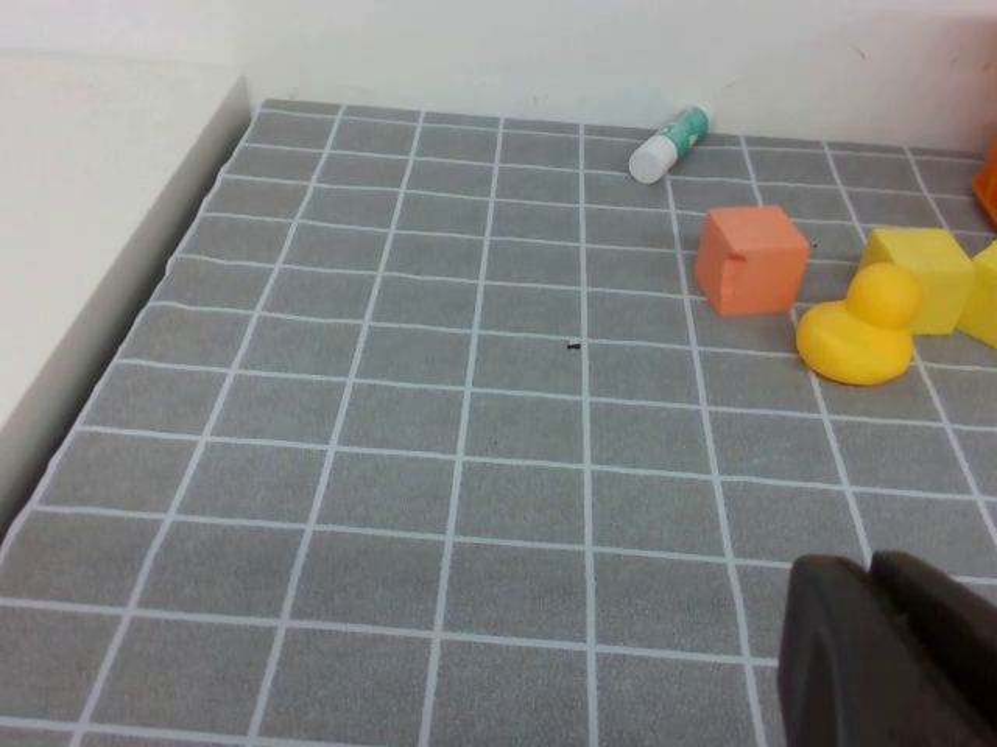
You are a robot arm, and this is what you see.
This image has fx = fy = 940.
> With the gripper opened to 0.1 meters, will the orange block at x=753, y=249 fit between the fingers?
Yes
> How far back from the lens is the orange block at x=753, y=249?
Roughly 42.1 centimeters
